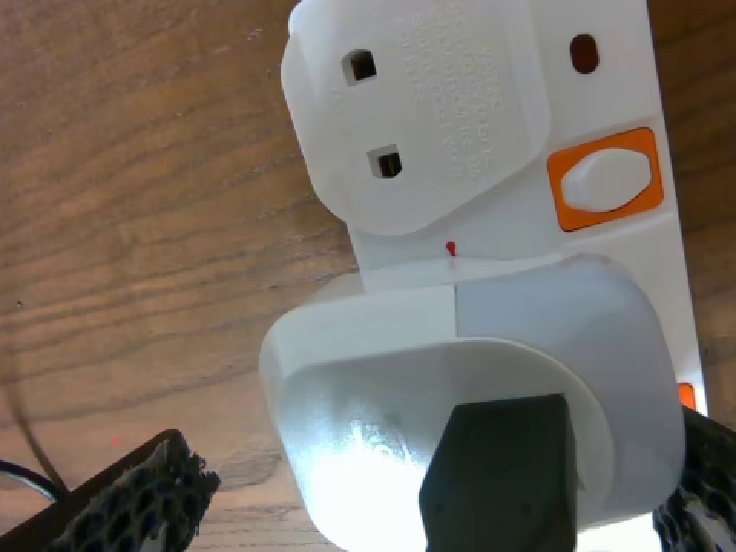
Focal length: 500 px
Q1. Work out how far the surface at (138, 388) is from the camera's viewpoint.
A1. 17.2 centimetres

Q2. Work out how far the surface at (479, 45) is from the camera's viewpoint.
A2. 8.6 centimetres

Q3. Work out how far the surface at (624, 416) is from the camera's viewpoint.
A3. 6.9 centimetres

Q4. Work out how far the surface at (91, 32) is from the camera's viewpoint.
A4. 14.0 centimetres

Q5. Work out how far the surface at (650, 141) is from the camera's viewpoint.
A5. 9.0 centimetres

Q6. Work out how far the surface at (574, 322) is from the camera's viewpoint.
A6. 7.0 centimetres

